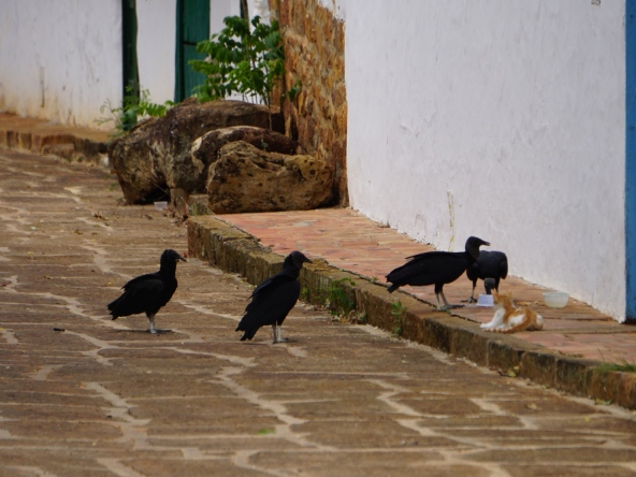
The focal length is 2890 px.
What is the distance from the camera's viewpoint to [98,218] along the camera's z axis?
25.2 m

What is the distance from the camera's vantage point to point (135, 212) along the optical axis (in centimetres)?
2628

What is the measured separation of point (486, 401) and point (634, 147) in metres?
2.82

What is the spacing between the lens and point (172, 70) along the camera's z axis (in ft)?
106

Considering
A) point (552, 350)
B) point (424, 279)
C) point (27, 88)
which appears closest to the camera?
point (552, 350)

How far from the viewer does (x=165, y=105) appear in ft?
103

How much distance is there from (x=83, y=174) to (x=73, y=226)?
307 inches

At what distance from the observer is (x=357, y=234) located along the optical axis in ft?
65.7

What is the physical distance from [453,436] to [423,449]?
0.41 meters

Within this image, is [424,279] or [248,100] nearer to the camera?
[424,279]

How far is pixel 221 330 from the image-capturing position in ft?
49.5

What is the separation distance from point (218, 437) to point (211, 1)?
2070 centimetres

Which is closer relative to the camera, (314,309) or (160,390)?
(160,390)

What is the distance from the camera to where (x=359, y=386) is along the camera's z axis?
1144 centimetres

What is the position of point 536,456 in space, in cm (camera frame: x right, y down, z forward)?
(68, 68, 895)

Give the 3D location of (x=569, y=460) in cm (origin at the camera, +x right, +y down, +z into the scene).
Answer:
(77, 68, 886)

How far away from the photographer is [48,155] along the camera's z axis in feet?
116

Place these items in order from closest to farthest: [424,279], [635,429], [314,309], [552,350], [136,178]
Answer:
[635,429] < [552,350] < [424,279] < [314,309] < [136,178]

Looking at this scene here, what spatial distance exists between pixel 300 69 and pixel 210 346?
11.0 metres

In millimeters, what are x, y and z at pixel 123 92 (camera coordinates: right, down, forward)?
(-2335, -1744, 34598)

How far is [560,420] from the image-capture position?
10.2m

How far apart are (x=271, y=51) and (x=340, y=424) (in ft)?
51.4
